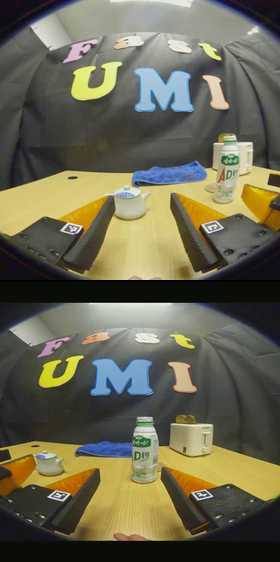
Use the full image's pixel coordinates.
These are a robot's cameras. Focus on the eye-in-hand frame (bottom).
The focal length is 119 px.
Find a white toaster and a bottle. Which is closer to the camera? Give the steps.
White toaster: pixel (191, 438), depth ≈ 41.8 cm
Bottle: pixel (145, 451), depth ≈ 25.2 cm
Comparison: 25.2 < 41.8
Closer to the camera: bottle
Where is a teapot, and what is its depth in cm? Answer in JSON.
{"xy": [49, 463], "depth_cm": 25.3}
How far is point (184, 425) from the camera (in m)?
0.46
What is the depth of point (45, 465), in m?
0.25
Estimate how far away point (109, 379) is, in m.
0.62
